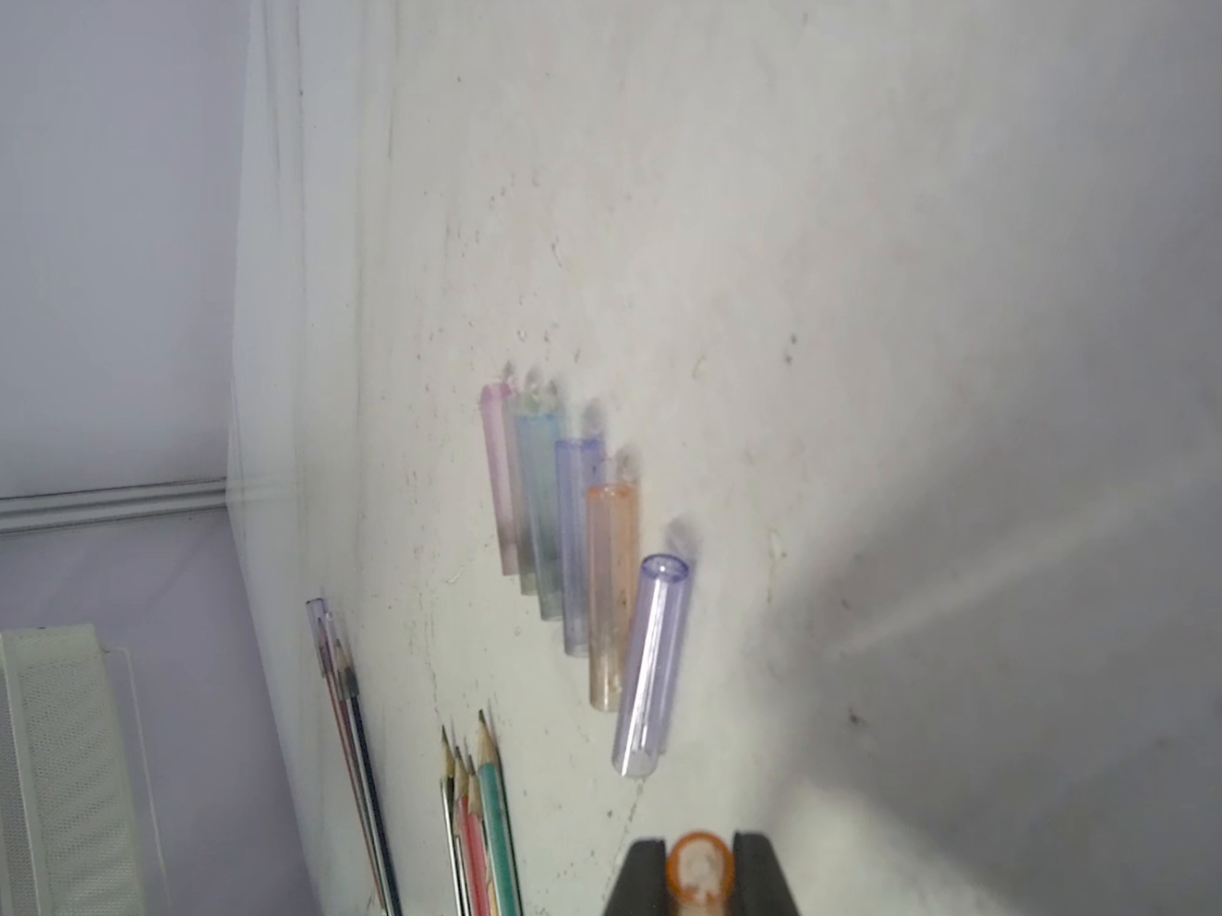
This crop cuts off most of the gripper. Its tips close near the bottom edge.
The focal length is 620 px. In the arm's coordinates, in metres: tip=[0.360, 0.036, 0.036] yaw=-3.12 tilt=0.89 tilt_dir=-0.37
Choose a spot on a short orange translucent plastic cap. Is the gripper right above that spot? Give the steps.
Short orange translucent plastic cap: pixel (698, 876)
Spot straight below the gripper: (796, 807)
Error right in the image: about 0.007 m (as if seen from straight overhead; perspective puts the point's pixel left of the landing spot)
Error up in the image: about 0.005 m (as if seen from straight overhead; perspective puts the point's pixel below the landing spot)
Image right, in the arm's axes = (cos(yaw), sin(yaw)) = (cos(-3.12), sin(-3.12)) = (-1.000, -0.022)
Image up, in the arm's axes = (-sin(yaw), cos(yaw)) = (0.022, -1.000)
Move = error right * image right + error up * image up = 0.007 * (-1.000, -0.022) + 0.005 * (0.022, -1.000) = (-0.007, -0.005) m
New position = tip + move = (0.360, 0.036) + (-0.007, -0.005) = (0.353, 0.031) m
Distance to move = sqrt((-0.007)^2 + (-0.005)^2) = 0.009 m
Lined up (within 0.02 m)? 0.009 < 0.02, so yes
